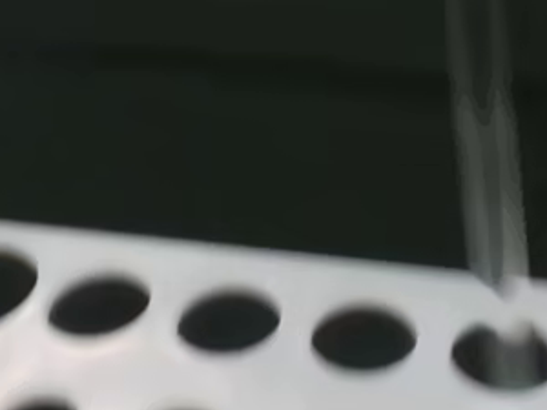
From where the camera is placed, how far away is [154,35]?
1.643ft

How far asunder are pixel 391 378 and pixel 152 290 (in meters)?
0.057

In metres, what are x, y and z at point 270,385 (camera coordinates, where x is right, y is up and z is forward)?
(0.000, -0.035, 0.217)

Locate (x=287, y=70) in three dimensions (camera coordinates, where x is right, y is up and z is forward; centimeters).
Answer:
(0.6, 5.8, 47.1)

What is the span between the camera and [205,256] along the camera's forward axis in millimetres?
248

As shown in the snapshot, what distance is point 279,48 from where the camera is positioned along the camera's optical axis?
0.485m

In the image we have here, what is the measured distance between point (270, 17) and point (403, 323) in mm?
298

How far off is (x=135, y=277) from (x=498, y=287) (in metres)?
0.078

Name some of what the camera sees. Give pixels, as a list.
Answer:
- glass rod (482, 108)

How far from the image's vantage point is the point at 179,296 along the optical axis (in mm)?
239

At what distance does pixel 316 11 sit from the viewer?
508mm

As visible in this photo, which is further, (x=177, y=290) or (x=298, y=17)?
(x=298, y=17)

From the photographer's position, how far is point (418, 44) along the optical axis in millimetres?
479

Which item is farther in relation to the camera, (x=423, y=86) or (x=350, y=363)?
(x=423, y=86)

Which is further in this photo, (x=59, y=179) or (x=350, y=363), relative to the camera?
(x=59, y=179)

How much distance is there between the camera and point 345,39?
0.487 meters

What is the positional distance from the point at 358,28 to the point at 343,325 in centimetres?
27.8

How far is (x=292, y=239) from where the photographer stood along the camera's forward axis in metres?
0.385
